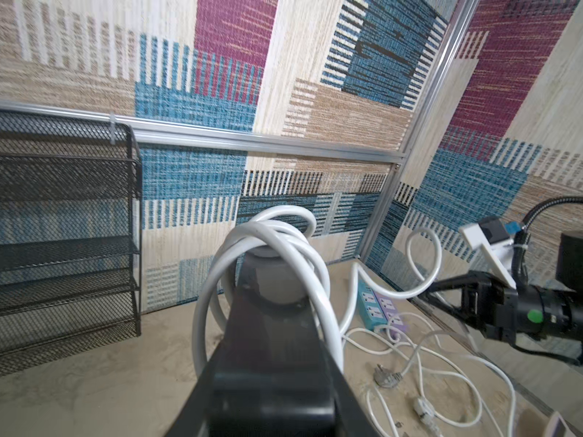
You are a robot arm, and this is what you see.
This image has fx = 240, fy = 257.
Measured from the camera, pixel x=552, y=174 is 59cm away.
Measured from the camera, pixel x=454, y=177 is 73cm away.
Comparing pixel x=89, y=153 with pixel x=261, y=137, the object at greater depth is pixel x=261, y=137.
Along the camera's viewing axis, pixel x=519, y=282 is 36cm out.
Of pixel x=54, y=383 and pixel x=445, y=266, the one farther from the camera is pixel x=445, y=266.
